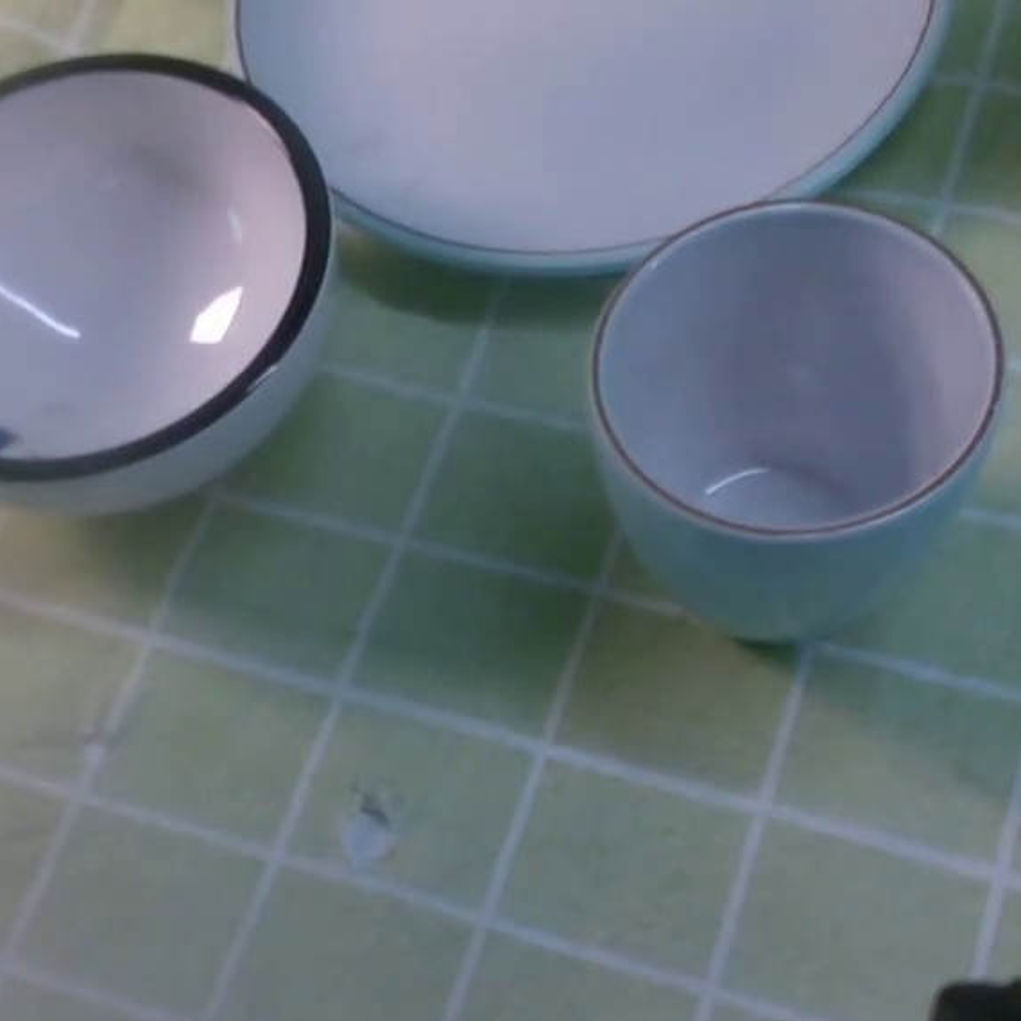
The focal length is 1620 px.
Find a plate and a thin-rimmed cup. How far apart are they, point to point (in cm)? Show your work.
Plate: at (532, 128), depth ≈ 41.2 cm
Thin-rimmed cup: at (794, 343), depth ≈ 33.2 cm
Gap across the image ≈ 8.7 cm
Depth gap = 41.2 - 33.2 = 8.0 cm
Distance = sqrt(gap across the image^2 + depth gap^2) = sqrt(8.7^2 + 8.0^2) = 11.8 cm
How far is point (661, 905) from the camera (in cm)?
33.3
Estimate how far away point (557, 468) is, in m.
0.38
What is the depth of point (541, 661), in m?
0.36
